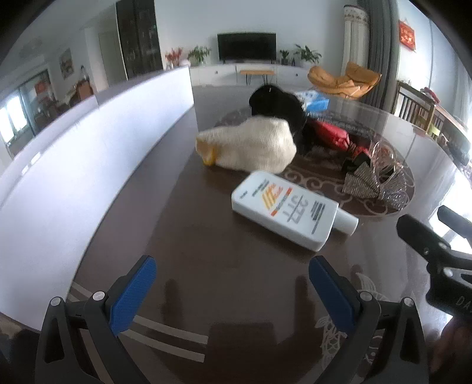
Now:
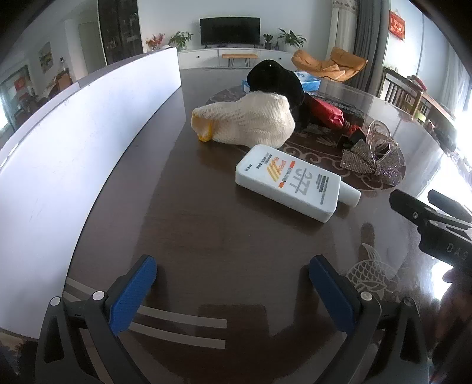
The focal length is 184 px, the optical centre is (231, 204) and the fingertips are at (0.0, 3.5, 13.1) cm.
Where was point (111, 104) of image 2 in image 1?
[121, 125]
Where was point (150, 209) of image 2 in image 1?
[155, 231]
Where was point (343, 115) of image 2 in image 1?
[349, 137]
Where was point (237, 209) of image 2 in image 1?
[234, 234]
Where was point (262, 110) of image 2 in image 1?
[260, 136]
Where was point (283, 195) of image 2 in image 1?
[275, 223]
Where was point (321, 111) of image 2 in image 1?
[325, 134]
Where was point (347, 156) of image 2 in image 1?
[349, 180]
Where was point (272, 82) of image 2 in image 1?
[271, 107]
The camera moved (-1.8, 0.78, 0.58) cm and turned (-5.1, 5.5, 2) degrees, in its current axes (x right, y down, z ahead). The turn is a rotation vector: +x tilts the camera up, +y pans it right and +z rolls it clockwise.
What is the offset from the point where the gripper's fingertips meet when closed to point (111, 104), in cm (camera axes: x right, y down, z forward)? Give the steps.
In image 1: (121, 125)
Lens distortion: too large to triangulate
Depth by eye ≈ 14.8 cm
Right of the camera ≈ -13.3 cm
Down from the camera ≈ -11.2 cm
From the fingertips = (right, down, depth) − fingertips = (-13.3, -11.2, 14.8) − (0.0, 3.5, 13.1) = (-13.3, -14.7, 1.7) cm
Is that point where the fingertips would close? no
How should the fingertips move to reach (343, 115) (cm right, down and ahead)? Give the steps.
In image 1: (349, 137)
Lens distortion: too large to triangulate
Depth by eye ≈ 19.2 cm
Right of the camera ≈ 15.1 cm
Down from the camera ≈ -12.0 cm
From the fingertips = (right, down, depth) − fingertips = (15.1, -12.0, 19.2) − (0.0, 3.5, 13.1) = (15.1, -15.5, 6.1) cm
Is that point where the fingertips would close? no
